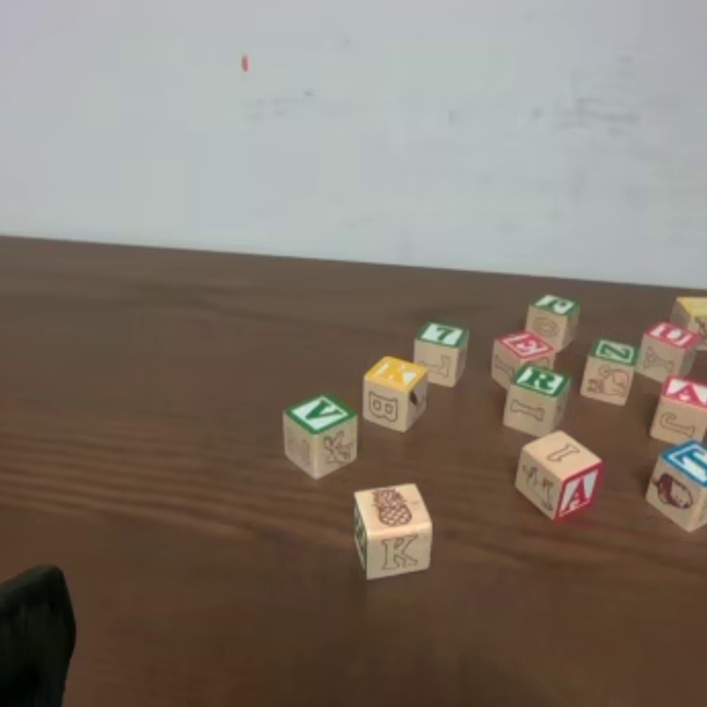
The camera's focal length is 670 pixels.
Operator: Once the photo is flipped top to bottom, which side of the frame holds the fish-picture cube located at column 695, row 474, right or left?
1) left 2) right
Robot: 2
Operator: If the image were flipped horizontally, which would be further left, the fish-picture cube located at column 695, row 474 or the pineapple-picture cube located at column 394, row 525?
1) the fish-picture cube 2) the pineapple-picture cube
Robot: 1
